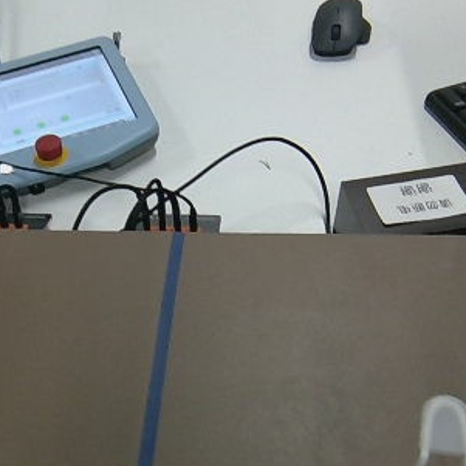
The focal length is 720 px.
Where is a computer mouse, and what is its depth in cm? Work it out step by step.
Position in the image: (342, 27)
Opposite edges: (313, 26), (370, 26)
Size in the image = 370 - 313 = 57 px
Physical size ≈ 7.0 cm
Distance = focal length · physical size / size in the image = 720 · 7.0 / 57 = 88.4 cm
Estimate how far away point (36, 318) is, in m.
0.540
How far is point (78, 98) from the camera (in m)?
0.828
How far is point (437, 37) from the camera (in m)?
0.884
